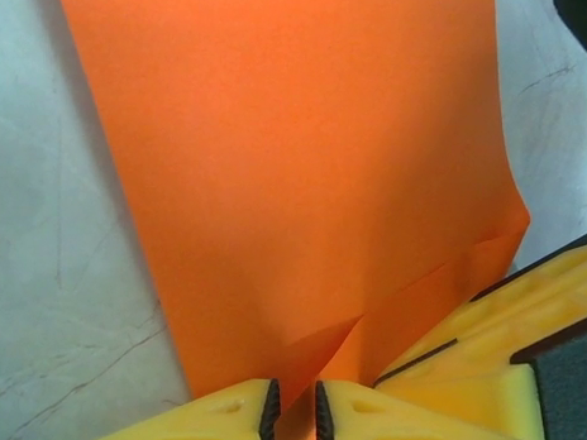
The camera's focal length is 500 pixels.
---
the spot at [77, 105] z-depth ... 2.8 inches
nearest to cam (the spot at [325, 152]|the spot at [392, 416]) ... the spot at [392, 416]
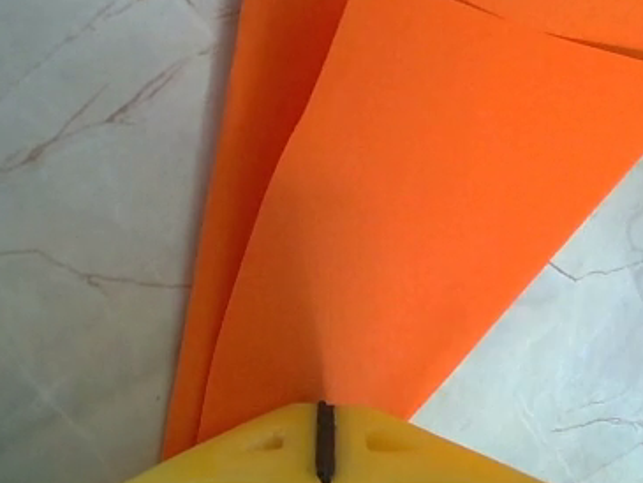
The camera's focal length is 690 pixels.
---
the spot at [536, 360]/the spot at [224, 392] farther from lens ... the spot at [536, 360]
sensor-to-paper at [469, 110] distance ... 3.7 inches
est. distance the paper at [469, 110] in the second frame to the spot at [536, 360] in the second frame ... 2.1 inches
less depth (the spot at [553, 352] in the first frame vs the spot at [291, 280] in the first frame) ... the spot at [553, 352] in the first frame
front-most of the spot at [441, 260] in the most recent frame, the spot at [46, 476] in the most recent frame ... the spot at [46, 476] in the most recent frame
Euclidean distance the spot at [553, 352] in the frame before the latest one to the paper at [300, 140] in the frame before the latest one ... 2.2 inches
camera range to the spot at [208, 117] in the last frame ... 2.9 inches
